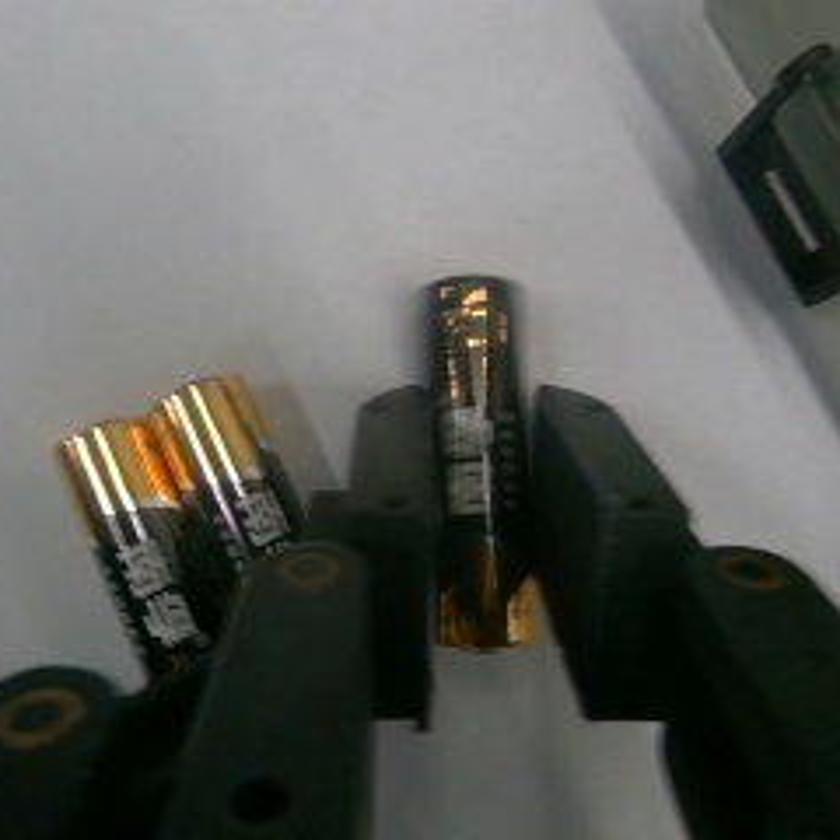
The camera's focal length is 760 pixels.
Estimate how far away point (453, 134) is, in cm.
11.9
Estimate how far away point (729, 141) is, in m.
0.107
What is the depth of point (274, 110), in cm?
12.1
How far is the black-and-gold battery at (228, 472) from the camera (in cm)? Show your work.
Physical size ≈ 1.4 cm
Opposite edges: (183, 492), (276, 451)
Size in pixels = sqrt((276 - 183)^2 + (492 - 451)^2) = 102 px
Depth = focal length * physical size / size in pixels = 760 * 1.4 / 102 = 10.4 cm
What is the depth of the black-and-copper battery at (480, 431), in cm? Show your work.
Physical size ≈ 4.4 cm
Opposite edges: (476, 277), (487, 648)
Size in pixels = sqrt((487 - 476)^2 + (648 - 277)^2) = 371 px
Depth = focal length * physical size / size in pixels = 760 * 4.4 / 371 = 9.0 cm
